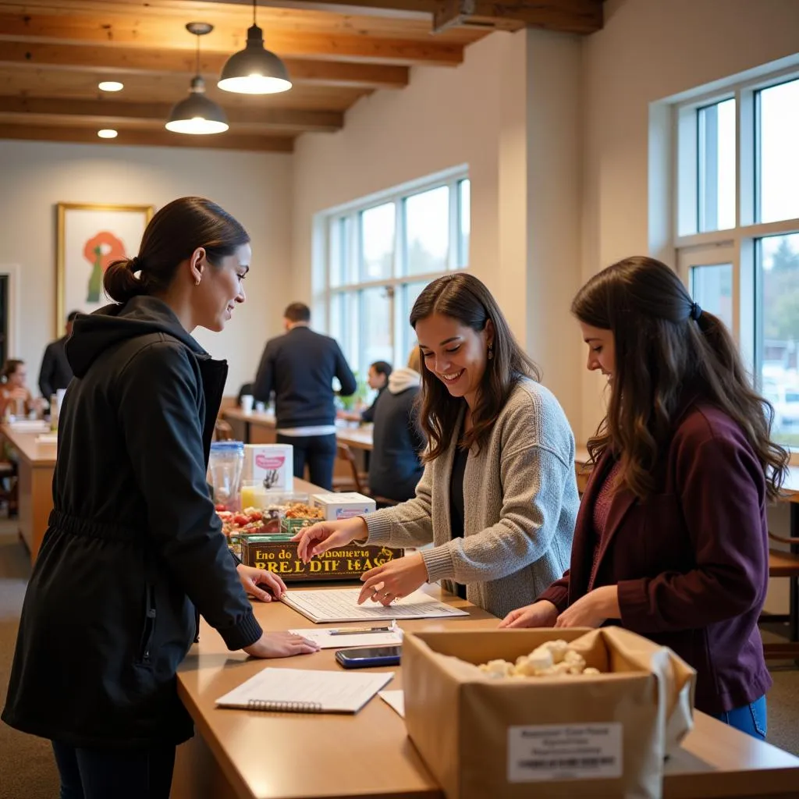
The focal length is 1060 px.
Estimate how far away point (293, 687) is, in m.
1.656
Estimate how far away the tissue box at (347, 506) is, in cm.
306.6
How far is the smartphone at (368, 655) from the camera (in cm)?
184.1
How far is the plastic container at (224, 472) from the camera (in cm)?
380.7
